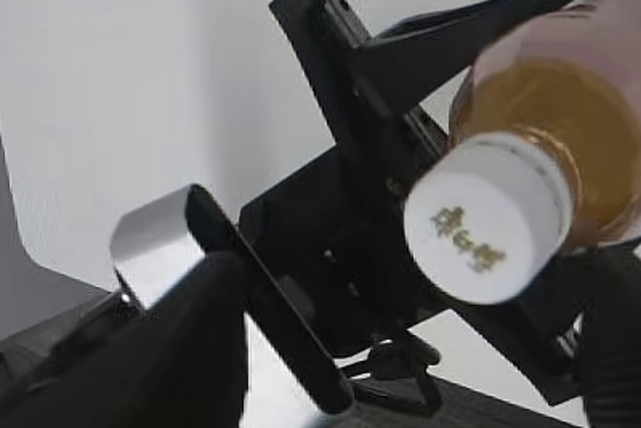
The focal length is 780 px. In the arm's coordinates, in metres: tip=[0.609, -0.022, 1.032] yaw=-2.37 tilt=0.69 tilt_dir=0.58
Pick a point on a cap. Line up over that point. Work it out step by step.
Cap: pixel (484, 220)
Spot straight below the gripper: (463, 273)
Offset right in the image ≈ 0.003 m
Offset up in the image ≈ 0.010 m
Image right, in the arm's axes = (cos(yaw), sin(yaw)) = (cos(-2.37), sin(-2.37)) = (-0.717, -0.697)
Image up, in the arm's axes = (-sin(yaw), cos(yaw)) = (0.697, -0.717)
Move = offset right × image right + offset up × image up = 0.003 × (-0.717, -0.697) + 0.010 × (0.697, -0.717) = (0.005, -0.009) m
Goal = tip + move = (0.609, -0.022) + (0.005, -0.009) = (0.614, -0.031) m
Distance to move = √(0.005² + (-0.009)²) = 0.010 m
Already lined up (within 0.02 m)? 0.010 < 0.02, so yes
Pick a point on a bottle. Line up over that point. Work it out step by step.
Bottle: pixel (628, 96)
Spot straight below the gripper: (463, 273)
Offset right in the image ≈ 0.007 m
Offset up in the image ≈ 0.022 m
Image right, in the arm's axes = (cos(yaw), sin(yaw)) = (cos(-2.37), sin(-2.37)) = (-0.717, -0.697)
Image up, in the arm's axes = (-sin(yaw), cos(yaw)) = (0.697, -0.717)
Move = offset right × image right + offset up × image up = 0.007 × (-0.717, -0.697) + 0.022 × (0.697, -0.717) = (0.010, -0.021) m
Goal = tip + move = (0.609, -0.022) + (0.010, -0.021) = (0.619, -0.043) m
Distance to move = √(0.010² + (-0.021)²) = 0.023 m
Already lined up (within 0.02 m)? 0.023 ≥ 0.02, so no
